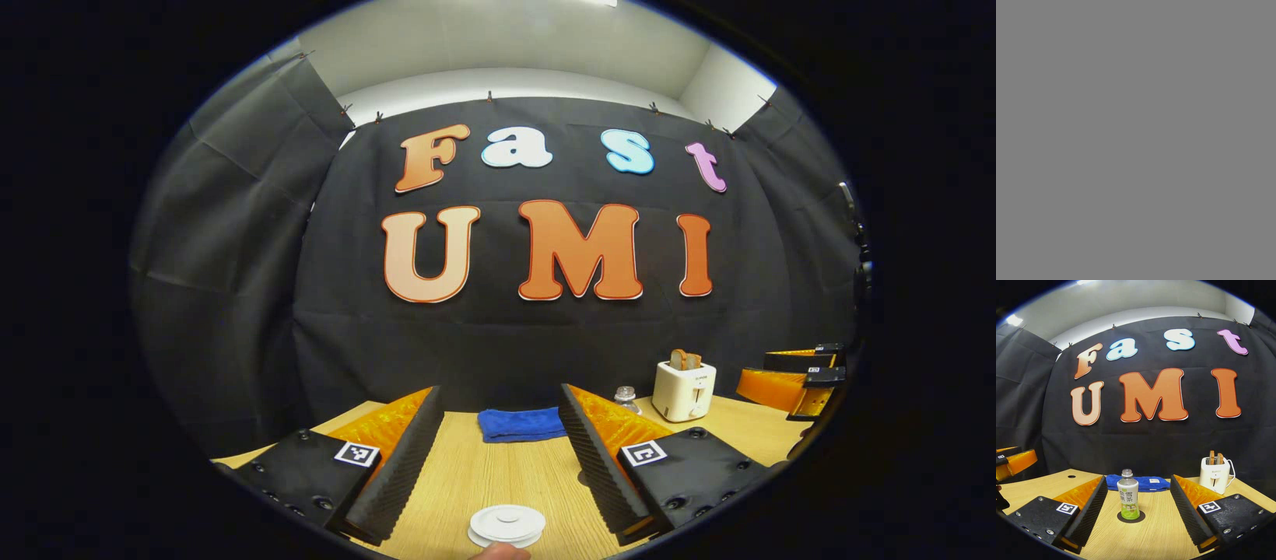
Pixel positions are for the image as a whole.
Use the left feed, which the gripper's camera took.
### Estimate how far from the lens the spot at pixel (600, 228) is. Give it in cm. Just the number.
64.7

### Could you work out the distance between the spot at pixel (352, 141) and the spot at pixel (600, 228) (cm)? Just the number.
99.5

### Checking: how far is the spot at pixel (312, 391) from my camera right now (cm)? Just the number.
55.6

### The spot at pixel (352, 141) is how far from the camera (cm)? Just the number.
71.1

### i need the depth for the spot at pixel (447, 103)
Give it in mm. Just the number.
773

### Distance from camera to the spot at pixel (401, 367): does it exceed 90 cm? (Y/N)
N

